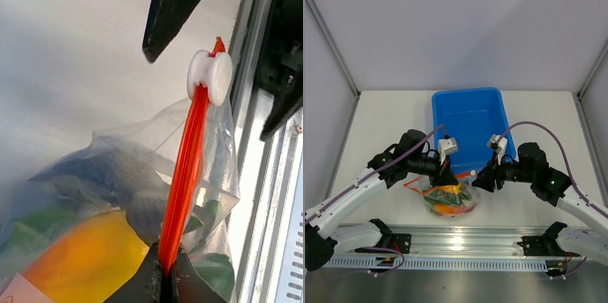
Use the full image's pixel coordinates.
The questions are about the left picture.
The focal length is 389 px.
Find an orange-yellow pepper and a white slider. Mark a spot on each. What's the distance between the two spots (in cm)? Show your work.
Orange-yellow pepper: at (83, 263), depth: about 16.0 cm
White slider: at (207, 74), depth: about 12.1 cm
Gap across the image: about 8.0 cm
Depth gap = 16.0 - 12.1 = 3.9 cm
Total distance = sqrt(gap across the image^2 + depth gap^2) = sqrt(8.0^2 + 3.9^2) = 8.9 cm
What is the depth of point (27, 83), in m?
0.33
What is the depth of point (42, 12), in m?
0.35
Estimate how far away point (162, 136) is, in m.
0.35
